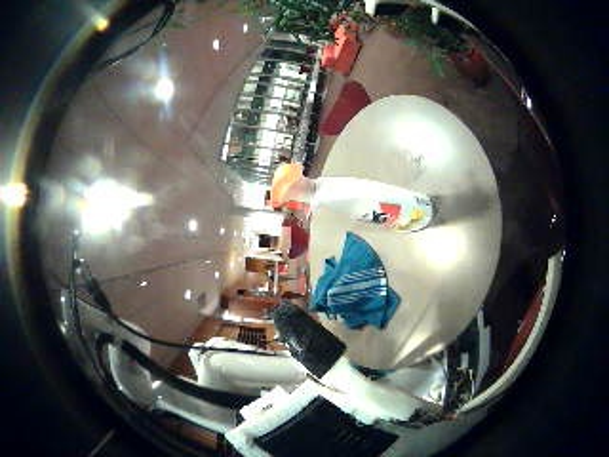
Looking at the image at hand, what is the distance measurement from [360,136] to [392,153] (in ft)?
0.704

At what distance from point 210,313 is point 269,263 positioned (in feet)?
9.026

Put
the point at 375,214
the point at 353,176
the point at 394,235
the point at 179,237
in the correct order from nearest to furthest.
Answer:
the point at 375,214 < the point at 394,235 < the point at 353,176 < the point at 179,237

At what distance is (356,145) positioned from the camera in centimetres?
49.5

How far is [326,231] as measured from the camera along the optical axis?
2.378ft

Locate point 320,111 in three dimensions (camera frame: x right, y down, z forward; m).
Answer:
(0.529, -3.573, 3.785)

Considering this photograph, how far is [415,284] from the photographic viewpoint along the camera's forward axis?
0.224m

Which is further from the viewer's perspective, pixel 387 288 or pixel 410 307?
pixel 387 288

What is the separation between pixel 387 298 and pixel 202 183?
408.2cm

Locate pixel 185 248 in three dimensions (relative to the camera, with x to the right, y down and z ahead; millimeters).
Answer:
(-2586, 501, 2602)

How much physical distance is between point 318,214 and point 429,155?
690mm

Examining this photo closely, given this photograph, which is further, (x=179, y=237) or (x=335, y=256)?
(x=179, y=237)

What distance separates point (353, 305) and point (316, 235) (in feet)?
1.873

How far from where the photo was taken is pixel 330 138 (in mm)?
3002

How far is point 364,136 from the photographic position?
444mm

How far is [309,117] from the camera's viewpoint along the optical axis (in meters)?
4.118

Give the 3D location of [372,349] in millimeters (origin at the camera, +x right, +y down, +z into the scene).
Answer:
(177, 321, 278)

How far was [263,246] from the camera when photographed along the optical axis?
613.5 cm

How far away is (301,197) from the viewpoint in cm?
19.4

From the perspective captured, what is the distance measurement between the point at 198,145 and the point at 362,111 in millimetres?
3712

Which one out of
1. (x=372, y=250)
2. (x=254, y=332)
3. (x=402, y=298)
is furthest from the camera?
(x=254, y=332)

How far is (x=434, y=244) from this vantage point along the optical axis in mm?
199
